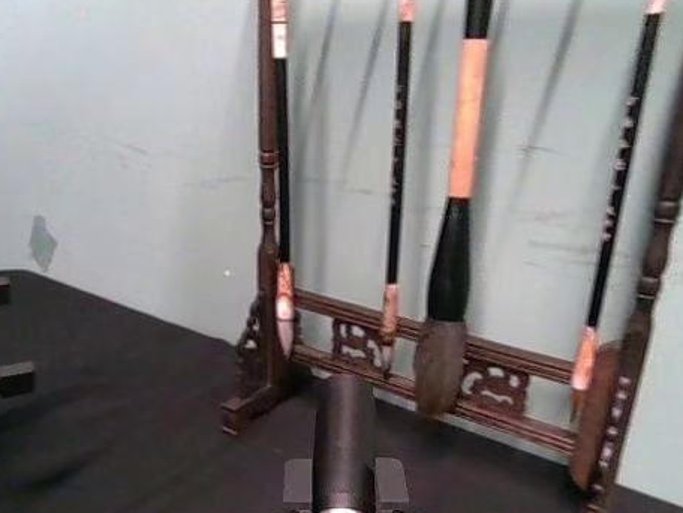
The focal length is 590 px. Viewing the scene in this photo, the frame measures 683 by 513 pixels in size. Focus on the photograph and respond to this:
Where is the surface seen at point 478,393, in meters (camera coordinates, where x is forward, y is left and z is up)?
(0.378, -0.088, -0.088)

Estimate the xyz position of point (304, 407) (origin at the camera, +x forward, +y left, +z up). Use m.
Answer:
(0.479, 0.030, -0.124)

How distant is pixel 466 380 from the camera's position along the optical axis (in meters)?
0.382

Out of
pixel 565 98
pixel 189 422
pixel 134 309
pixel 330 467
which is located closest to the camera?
pixel 330 467

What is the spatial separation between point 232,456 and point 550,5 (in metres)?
0.356

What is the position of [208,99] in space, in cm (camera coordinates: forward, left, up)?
(52.3, 11.7, 13.8)

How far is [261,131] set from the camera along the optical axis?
0.407 meters

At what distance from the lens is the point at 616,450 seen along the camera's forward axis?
1.079ft

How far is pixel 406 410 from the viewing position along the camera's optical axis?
1.563 ft

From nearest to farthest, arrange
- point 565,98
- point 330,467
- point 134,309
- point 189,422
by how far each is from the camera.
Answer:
1. point 330,467
2. point 565,98
3. point 189,422
4. point 134,309

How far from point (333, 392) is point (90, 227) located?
594 mm

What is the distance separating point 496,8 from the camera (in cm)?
36.6

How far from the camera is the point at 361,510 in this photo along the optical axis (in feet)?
0.476

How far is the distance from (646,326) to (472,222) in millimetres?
134

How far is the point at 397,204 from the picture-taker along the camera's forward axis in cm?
35.7

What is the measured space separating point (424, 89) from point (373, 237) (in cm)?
11.6

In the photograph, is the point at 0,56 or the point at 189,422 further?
the point at 0,56

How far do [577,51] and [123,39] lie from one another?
0.415 metres

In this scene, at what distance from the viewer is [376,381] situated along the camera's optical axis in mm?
413

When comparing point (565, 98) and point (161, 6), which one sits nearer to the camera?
point (565, 98)

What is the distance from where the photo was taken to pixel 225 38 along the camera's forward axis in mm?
495

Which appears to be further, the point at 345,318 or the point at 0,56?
the point at 0,56

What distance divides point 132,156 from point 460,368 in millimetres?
415
